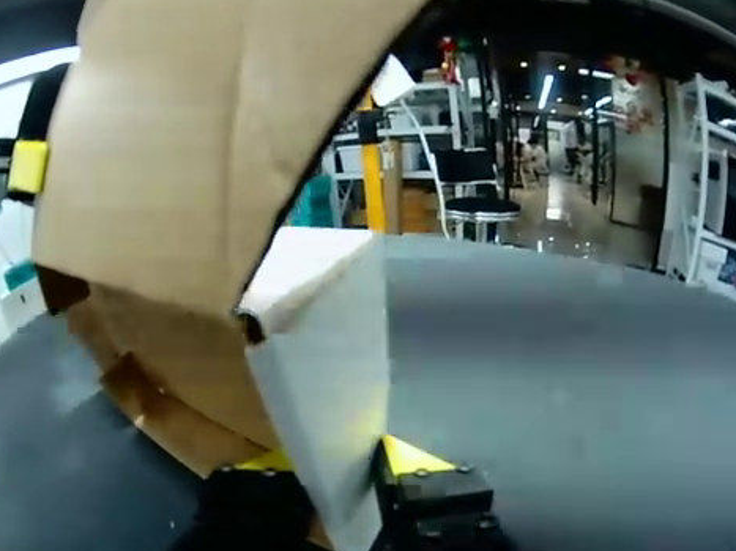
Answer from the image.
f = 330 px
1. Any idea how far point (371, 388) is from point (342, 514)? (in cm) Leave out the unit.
4.1
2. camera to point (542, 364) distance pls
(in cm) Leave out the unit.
22.8
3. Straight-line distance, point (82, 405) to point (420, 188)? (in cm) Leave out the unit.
263.3
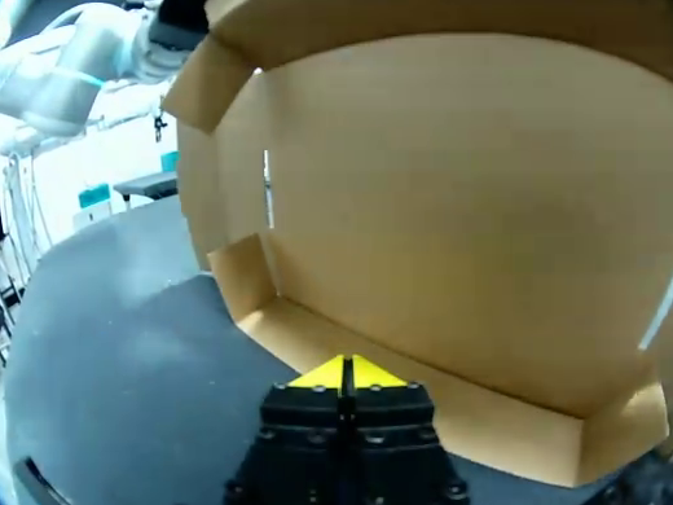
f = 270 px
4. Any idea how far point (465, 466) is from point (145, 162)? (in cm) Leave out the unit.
295.6
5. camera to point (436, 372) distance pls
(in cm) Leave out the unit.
11.2
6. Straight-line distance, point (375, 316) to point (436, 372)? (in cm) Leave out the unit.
4.0
